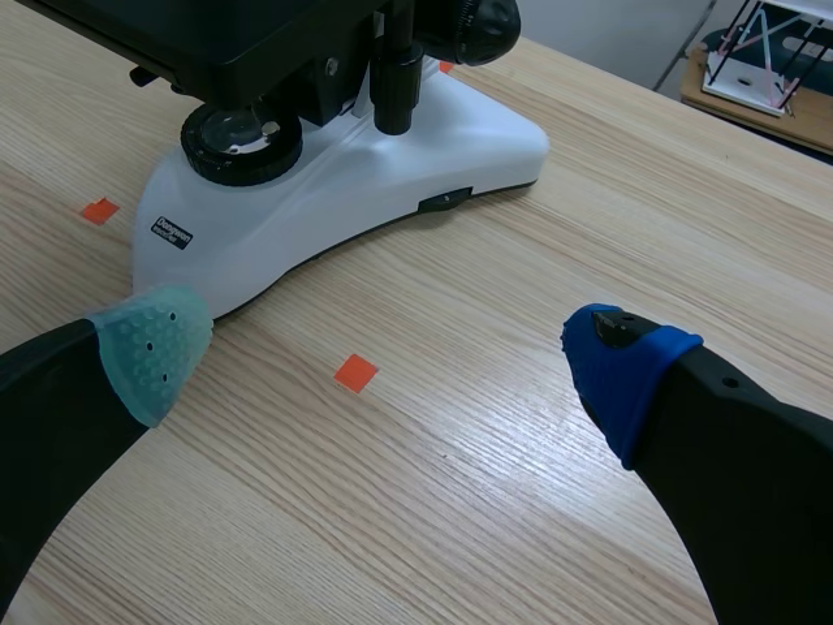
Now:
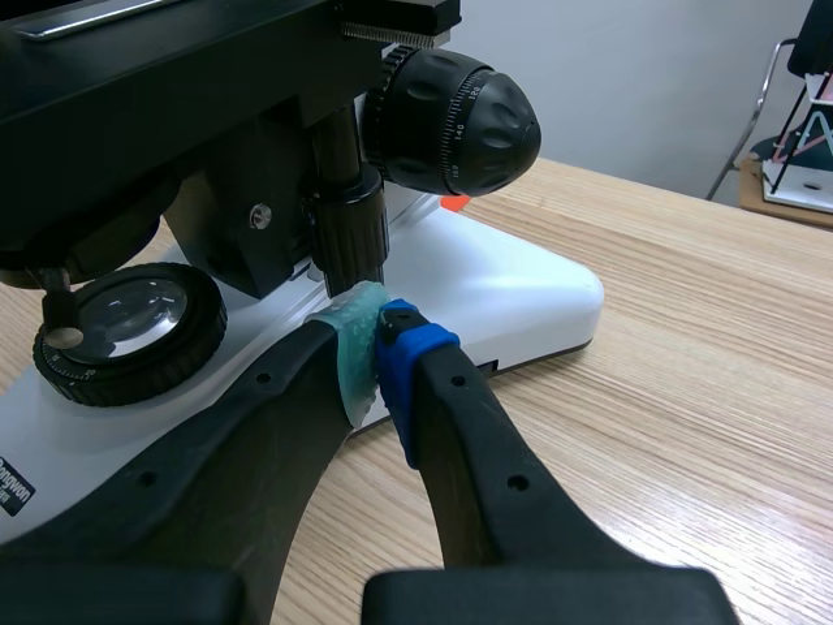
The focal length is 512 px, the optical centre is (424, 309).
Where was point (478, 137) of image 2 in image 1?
[481, 25]
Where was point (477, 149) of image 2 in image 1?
[479, 33]
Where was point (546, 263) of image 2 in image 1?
[511, 121]
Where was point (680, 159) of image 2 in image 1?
[639, 41]
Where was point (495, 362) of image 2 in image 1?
[470, 188]
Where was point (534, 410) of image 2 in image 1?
[492, 224]
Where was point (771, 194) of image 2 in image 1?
[708, 85]
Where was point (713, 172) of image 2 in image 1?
[666, 59]
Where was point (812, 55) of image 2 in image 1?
out of view
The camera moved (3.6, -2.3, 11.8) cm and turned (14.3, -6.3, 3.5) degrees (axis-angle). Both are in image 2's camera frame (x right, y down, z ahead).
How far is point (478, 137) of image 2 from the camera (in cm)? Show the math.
Same point in image 1: (481, 25)
Lens distortion: small
Corrected for the turn = (481, 25) rotated by (-14.3, 6.3, -3.5) degrees = (518, 167)
Disparity in x = 518 - 478 = 40 px
Pixels from centre = 518 - 424 = 94 px
Depth = (focal length × move right - pixels from centre × move ahead) / disparity = (512 × 3.6 - 94 × 11.8) / 40 = (1843.2 - 1109.2) / 40 = 734 / 40 = 18.4 cm
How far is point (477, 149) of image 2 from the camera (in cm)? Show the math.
Same point in image 1: (479, 33)
Lens distortion: small
Corrected for the turn = (479, 33) rotated by (-14.3, 6.3, -3.5) degrees = (517, 174)
Disparity in x = 517 - 477 = 40 px
Pixels from centre = 517 - 424 = 93 px
Depth = (focal length × move right - pixels from centre × move ahead) / disparity = (512 × 3.6 - 93 × 11.8) / 40 = (1843.2 - 1097.4) / 40 = 745.8 / 40 = 18.6 cm
